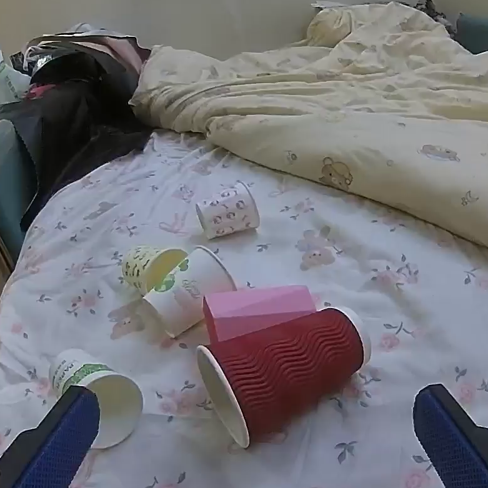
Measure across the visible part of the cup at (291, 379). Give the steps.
Real span ≈ 7.2 cm
Endpoints: (275, 325), (301, 413)
Span in pixels = √((301 - 275)² + (413 - 325)²) = 92 px
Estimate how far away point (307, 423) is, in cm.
30.3
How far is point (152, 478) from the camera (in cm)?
27.9
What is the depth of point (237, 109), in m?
0.725
